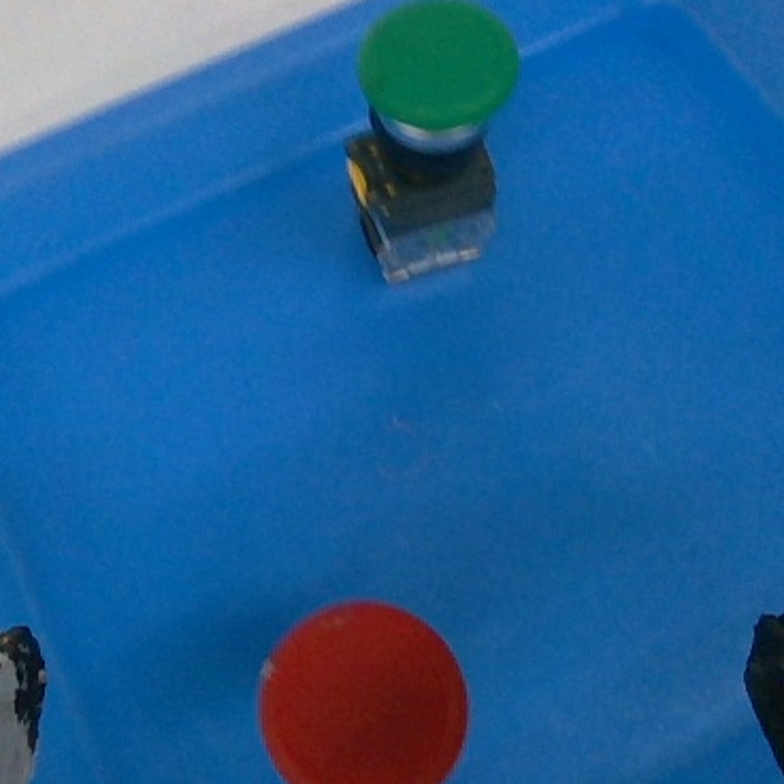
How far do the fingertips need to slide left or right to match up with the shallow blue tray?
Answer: 5.8 centimetres to the left
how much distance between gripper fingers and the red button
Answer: 6.3 centimetres
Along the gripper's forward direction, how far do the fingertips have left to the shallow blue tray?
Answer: 15.5 centimetres
